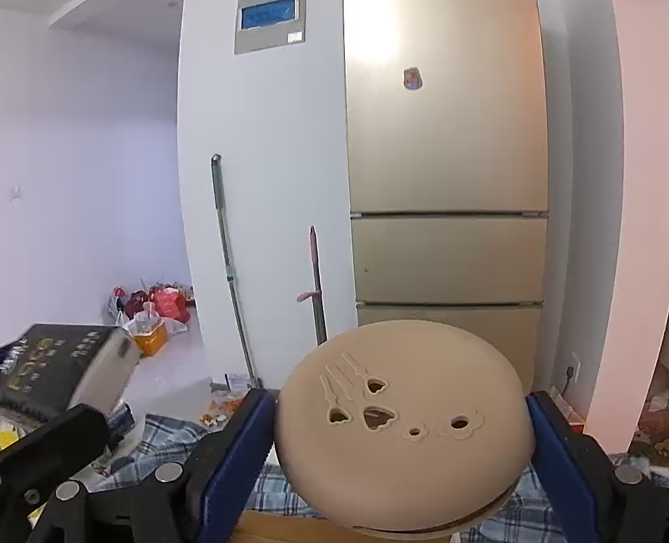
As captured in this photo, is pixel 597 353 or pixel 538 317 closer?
pixel 538 317

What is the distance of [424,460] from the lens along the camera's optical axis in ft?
0.284

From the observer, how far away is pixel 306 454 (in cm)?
9.4

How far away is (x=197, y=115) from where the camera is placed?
160.5 centimetres

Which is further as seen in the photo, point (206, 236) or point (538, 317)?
point (206, 236)

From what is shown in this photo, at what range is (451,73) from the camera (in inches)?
33.66

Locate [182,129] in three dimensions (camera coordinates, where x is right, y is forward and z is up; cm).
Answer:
(-73.0, 164.0, 66.4)

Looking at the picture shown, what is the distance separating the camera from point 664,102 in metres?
0.744

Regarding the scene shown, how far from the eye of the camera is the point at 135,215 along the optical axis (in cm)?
295.7

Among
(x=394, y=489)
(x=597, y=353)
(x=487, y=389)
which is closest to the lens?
(x=394, y=489)

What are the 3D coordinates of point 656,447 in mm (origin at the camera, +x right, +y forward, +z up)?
(1307, 1062, -732)

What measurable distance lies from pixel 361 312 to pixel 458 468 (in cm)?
100.6

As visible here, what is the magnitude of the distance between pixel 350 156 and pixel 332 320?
0.868 meters

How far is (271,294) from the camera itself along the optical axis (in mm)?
1730

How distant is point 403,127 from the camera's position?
0.924 metres

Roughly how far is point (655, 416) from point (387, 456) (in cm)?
195.6

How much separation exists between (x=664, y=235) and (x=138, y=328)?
2932mm
